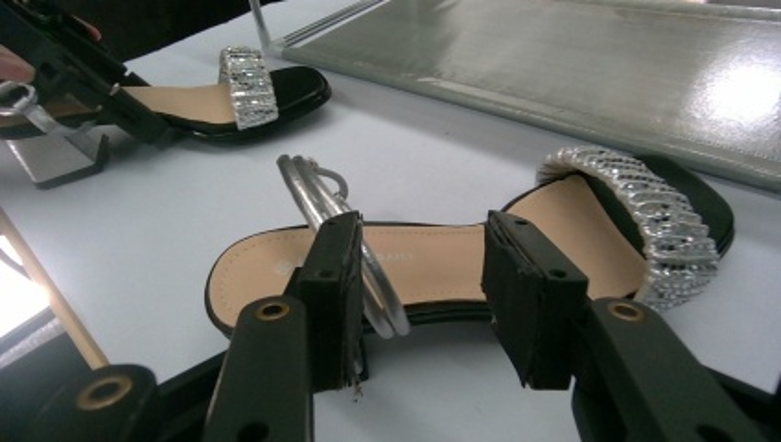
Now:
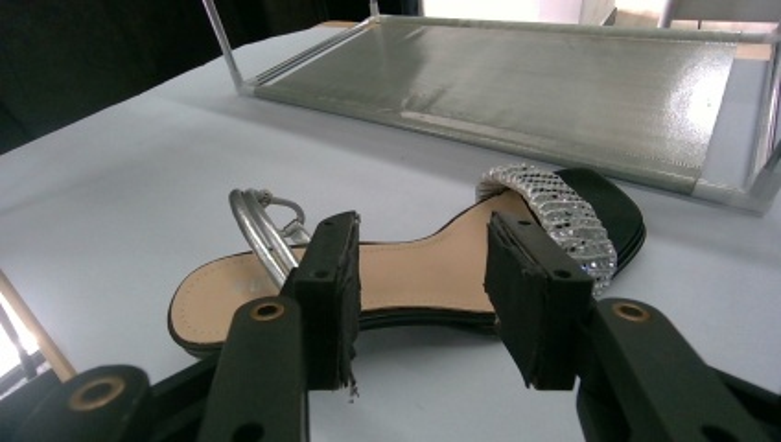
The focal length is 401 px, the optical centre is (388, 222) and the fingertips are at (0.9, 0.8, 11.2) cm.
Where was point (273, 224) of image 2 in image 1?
[330, 194]
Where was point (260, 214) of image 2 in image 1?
[317, 184]
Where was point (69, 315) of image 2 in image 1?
[89, 282]
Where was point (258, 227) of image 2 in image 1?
[314, 199]
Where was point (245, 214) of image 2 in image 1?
[300, 184]
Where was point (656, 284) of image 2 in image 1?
[747, 292]
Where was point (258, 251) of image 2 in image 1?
[314, 224]
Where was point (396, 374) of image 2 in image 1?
[446, 370]
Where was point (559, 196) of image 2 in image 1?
[649, 185]
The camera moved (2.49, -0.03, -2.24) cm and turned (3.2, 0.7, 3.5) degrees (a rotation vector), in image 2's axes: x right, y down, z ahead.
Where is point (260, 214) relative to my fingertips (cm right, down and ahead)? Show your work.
In image 1: (317, 184)
Lens distortion: small
Without the rotation = (317, 184) rotated by (-3.2, -0.7, -3.5) degrees = (311, 211)
Shift in x = 311 − 260 = 51 px
Pixels from centre = 311 − 388 = -77 px
Depth = (focal length × move right − pixels from centre × move ahead) ÷ shift = (401 × 2.49 − (-77) × (-2.24)) ÷ 51 = (998.49 − 172.48) ÷ 51 = 826.01 ÷ 51 = 16.2 cm
Right of the camera = (x − centre x) × depth ÷ focal length = (260 − 388) × 16.2 ÷ 401 = -5.2 cm
Down from the camera = (y − centre y) × depth ÷ focal length = (214 − 222) × 16.2 ÷ 401 = -0.3 cm
From the fingertips = (right, down, depth) − fingertips = (-5.2, -0.3, 16.2) − (0.9, 0.8, 11.2) = (-6.1, -1.1, 5.0) cm
Is that point where the fingertips would close? no
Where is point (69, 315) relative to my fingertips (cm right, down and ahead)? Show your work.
In image 1: (89, 282)
Lens distortion: small, but the shift is too small to rely on once the turn is undone
Estimated depth ≈ 25.4 cm
Right of the camera ≈ -20.5 cm
Down from the camera ≈ 6.0 cm
From the fingertips = (right, down, depth) − fingertips = (-20.5, 6.0, 25.4) − (0.9, 0.8, 11.2) = (-21.4, 5.2, 14.2) cm
Is that point where the fingertips would close? no
